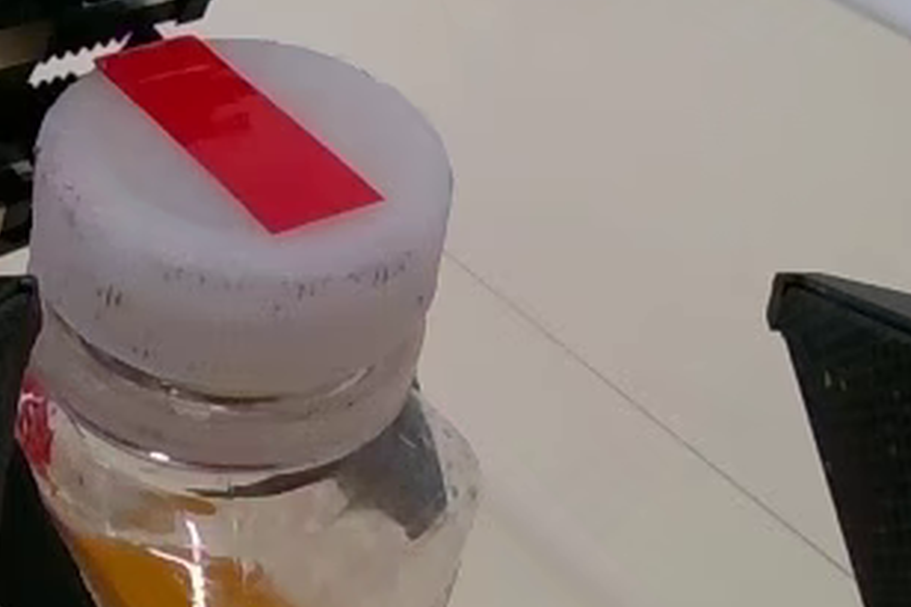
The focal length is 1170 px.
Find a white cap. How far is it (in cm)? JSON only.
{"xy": [149, 259], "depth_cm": 10.2}
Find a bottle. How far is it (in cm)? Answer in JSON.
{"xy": [255, 484], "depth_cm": 11.3}
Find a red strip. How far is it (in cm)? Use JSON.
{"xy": [288, 179], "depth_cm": 11.1}
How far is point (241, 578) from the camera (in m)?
0.12
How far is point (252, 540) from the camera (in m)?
0.12
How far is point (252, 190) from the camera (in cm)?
10.9
